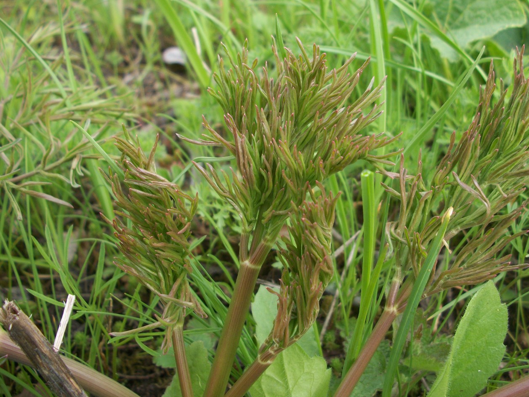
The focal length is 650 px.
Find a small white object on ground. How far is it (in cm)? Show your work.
Location: (63, 322)
Endpoints: (55, 351), (72, 294)
Size in pixels = √((72 − 55)² + (351 − 294)²) = 59 px
Physical size ≈ 2.5 cm
Distance = focal length × physical size ÷ size in pixels = 650 × 2.5 ÷ 59 = 27.5 cm
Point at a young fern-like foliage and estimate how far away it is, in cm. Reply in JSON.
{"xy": [487, 175], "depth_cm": 27.0}
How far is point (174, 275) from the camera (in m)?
0.273
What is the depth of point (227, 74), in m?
0.274
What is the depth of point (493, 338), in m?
0.285
